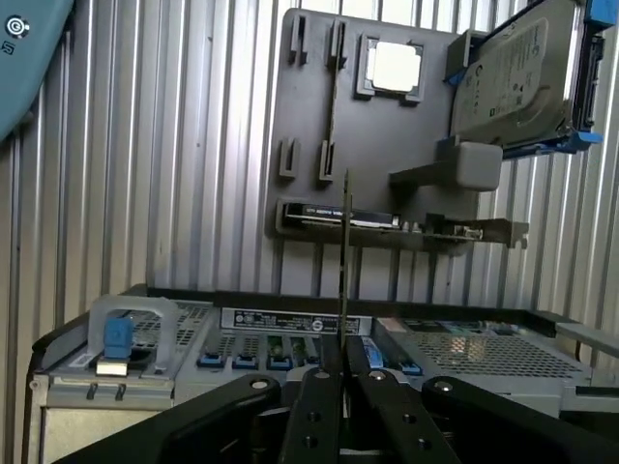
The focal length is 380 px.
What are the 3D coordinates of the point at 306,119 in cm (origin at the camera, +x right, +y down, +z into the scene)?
(-0.2, -11.0, 35.7)

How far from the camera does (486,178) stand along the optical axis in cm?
23.6

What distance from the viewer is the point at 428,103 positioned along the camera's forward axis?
1.208 feet

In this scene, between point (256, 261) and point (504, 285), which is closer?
point (256, 261)

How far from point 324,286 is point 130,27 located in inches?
11.84

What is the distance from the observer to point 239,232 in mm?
365

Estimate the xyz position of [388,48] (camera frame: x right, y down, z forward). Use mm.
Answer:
(73, -173, 347)

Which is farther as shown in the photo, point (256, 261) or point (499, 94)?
point (256, 261)

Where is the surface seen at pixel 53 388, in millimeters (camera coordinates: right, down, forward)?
(-131, 78, 193)

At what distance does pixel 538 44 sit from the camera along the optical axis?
10.12 inches

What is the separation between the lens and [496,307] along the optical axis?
0.38 metres

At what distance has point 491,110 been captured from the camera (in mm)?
303

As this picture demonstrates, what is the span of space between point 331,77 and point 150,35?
6.69 inches

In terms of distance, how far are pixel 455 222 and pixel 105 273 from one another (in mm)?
319

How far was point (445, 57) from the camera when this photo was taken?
0.37 metres

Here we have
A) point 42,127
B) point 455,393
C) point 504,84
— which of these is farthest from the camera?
point 42,127

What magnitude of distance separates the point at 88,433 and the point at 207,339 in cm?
9.2

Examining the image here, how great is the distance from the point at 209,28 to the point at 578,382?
1.341 feet

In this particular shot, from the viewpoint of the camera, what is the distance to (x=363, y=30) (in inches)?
14.08

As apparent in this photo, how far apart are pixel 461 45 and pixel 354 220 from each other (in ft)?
0.63

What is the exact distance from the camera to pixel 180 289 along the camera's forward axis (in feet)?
1.18

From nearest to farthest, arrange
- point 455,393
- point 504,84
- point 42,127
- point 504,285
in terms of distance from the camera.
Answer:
point 455,393 < point 504,84 < point 42,127 < point 504,285

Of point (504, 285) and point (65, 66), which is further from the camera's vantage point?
point (504, 285)
